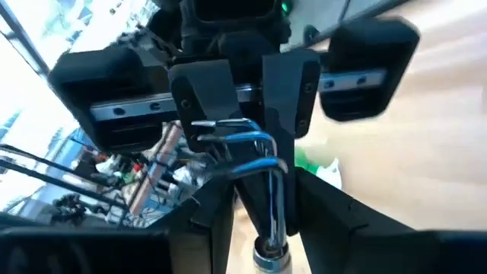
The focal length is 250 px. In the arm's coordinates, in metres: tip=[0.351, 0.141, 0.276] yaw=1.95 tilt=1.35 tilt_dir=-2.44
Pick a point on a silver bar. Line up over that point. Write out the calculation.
Silver bar: pixel (156, 103)
Going straight down, the gripper lands at: (266, 177)
Gap right in the image ~ -0.031 m
Gap up in the image ~ 0.047 m
Image right, in the arm's axes = (cos(yaw), sin(yaw)) = (cos(1.95), sin(1.95)) = (-0.370, 0.929)
Image up, in the arm's axes = (-sin(yaw), cos(yaw)) = (-0.929, -0.370)
Move = gap right * image right + gap up * image up = -0.031 * (-0.370, 0.929) + 0.047 * (-0.929, -0.370) = (-0.032, -0.046) m
New position = tip + move = (0.351, 0.141) + (-0.032, -0.046) = (0.319, 0.095) m
Length of the move = sqrt((-0.032)**2 + (-0.046)**2) = 0.056 m
Lined up already (within 0.02 m)? 0.056 >= 0.02, so no
